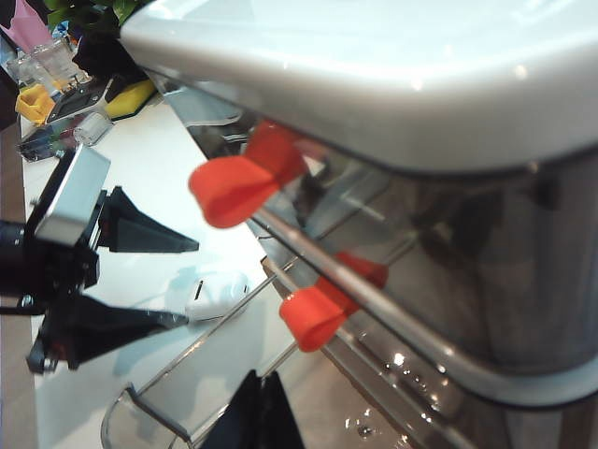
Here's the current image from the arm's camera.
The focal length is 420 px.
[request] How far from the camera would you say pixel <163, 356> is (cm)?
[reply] Looks like 37.0 cm.
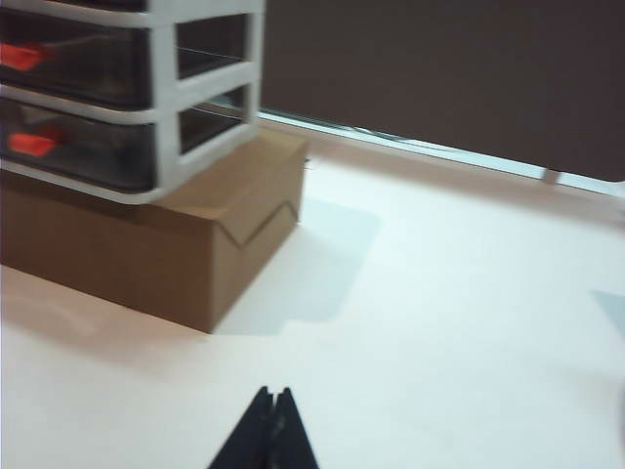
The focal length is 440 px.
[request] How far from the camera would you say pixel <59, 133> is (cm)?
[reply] Looks like 25.7 cm.
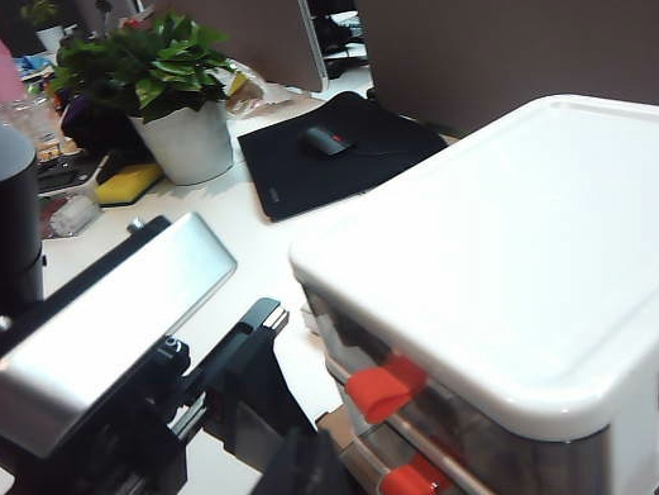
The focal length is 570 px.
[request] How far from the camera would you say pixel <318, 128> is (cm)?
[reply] Looks like 93.0 cm.
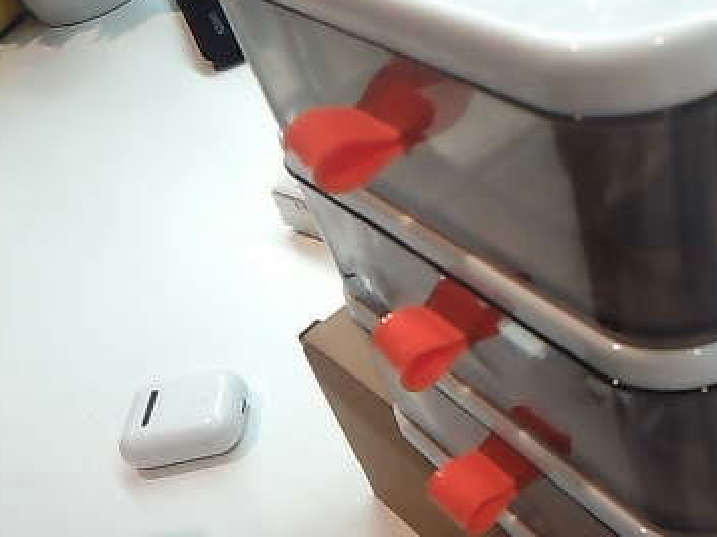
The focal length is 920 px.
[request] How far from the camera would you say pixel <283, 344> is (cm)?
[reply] Looks like 46.5 cm.
